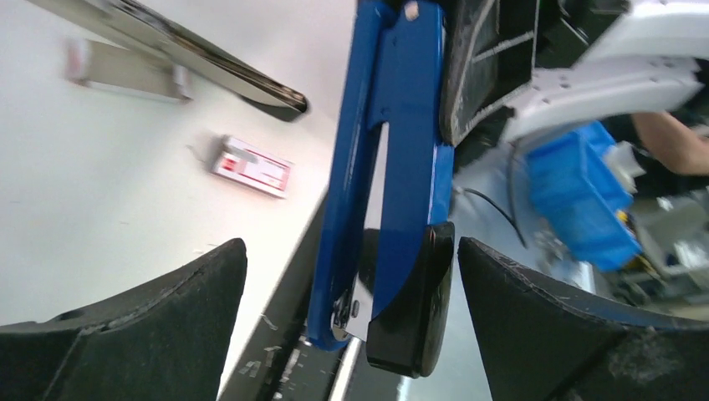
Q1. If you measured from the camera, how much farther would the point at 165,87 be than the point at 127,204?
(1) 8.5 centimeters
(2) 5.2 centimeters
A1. 2

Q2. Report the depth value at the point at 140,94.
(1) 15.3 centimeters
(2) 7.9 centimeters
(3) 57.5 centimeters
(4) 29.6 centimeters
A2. 4

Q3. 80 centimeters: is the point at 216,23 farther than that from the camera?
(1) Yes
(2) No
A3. 2

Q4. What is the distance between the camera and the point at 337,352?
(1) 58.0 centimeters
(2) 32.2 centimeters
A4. 2

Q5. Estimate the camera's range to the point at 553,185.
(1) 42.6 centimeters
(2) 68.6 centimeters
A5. 2

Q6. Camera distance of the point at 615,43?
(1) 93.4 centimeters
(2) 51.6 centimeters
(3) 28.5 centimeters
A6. 3

